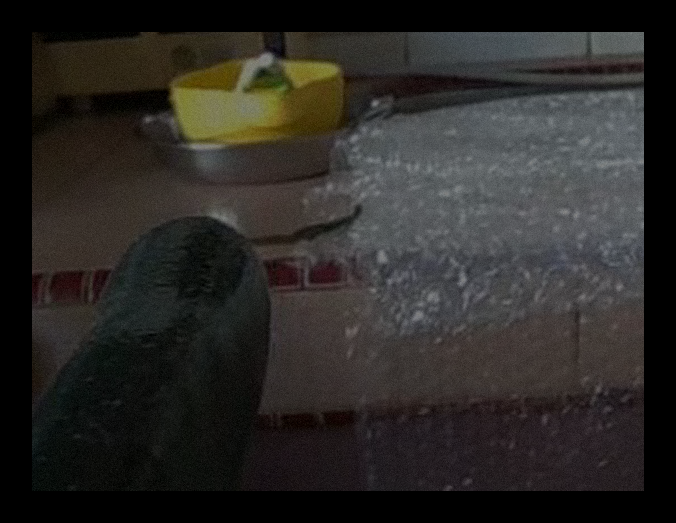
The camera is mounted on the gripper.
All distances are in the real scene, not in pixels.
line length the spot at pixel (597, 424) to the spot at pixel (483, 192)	126mm.
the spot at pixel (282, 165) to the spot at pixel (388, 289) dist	162mm.
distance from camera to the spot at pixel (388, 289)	405mm.
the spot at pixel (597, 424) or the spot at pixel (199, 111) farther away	The spot at pixel (199, 111).
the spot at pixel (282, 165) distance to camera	541mm.
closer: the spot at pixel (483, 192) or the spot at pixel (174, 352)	The spot at pixel (174, 352).
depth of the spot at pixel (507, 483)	457mm.
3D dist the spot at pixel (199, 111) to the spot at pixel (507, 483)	279mm.
